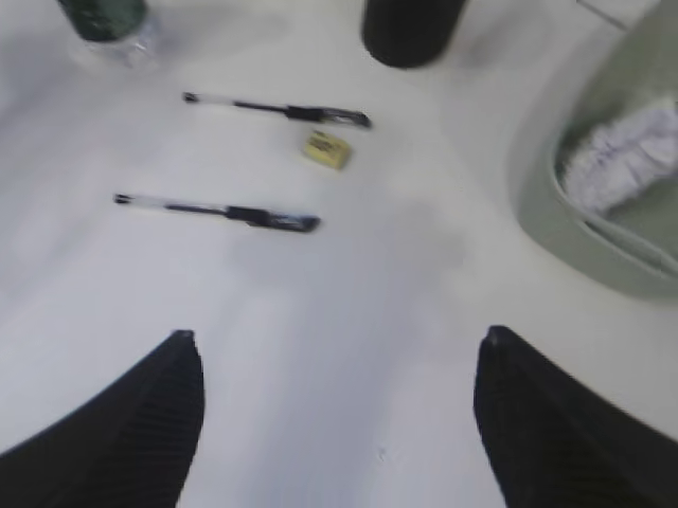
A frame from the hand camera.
the paper near (x=626, y=160) z distance from camera:
36.4 cm
the basket near (x=593, y=228) z distance from camera:
30.8 cm
the pens near (x=216, y=210) z distance from camera:
39.4 cm
point (x=361, y=423) z distance from camera:
34.7 cm
point (x=512, y=417) z distance from camera:
9.8 cm
